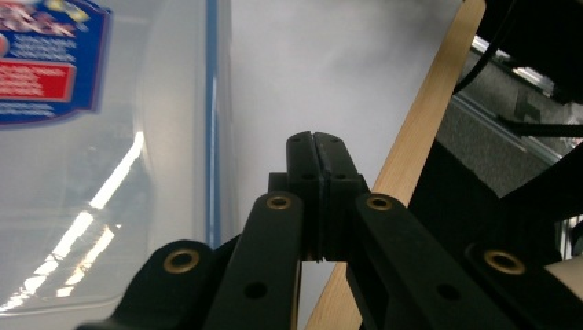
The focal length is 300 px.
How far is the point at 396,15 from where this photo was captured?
268 mm

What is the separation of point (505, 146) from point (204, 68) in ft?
4.943

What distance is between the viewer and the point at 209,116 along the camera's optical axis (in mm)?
176

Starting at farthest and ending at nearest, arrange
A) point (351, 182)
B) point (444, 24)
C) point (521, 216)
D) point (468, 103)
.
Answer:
1. point (468, 103)
2. point (521, 216)
3. point (444, 24)
4. point (351, 182)

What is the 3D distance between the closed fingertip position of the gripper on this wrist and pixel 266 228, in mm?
48

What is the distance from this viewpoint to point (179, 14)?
198mm

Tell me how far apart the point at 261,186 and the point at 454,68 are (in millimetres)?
217

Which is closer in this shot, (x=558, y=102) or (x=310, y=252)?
(x=310, y=252)

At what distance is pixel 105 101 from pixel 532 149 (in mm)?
1698

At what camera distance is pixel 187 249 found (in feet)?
0.209

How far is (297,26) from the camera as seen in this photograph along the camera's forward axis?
0.226m

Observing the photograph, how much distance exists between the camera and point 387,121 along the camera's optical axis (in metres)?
0.213

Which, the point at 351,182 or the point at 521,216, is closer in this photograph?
the point at 351,182

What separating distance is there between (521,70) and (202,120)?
6.615ft

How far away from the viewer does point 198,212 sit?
152mm

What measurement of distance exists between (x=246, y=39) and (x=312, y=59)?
0.049 metres

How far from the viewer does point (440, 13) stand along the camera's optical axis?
0.292 m

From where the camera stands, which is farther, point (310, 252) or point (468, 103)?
point (468, 103)

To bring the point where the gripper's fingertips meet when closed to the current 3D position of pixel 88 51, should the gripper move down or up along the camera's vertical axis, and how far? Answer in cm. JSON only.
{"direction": "up", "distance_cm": 3.9}

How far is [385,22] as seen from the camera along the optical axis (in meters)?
0.260

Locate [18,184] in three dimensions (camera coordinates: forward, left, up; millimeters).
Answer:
(135, 125, -9)

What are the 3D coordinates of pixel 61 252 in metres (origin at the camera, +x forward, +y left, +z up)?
(0.130, 0.101, -0.038)

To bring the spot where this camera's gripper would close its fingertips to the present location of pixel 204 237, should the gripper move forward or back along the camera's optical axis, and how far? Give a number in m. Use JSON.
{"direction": "forward", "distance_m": 0.037}

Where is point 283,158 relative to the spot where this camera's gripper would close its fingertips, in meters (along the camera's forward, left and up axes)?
(0.067, 0.014, 0.006)

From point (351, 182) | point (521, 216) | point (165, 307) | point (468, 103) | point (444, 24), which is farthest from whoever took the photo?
point (468, 103)

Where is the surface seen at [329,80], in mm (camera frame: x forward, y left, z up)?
(214, -27, 61)

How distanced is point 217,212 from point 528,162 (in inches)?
62.48
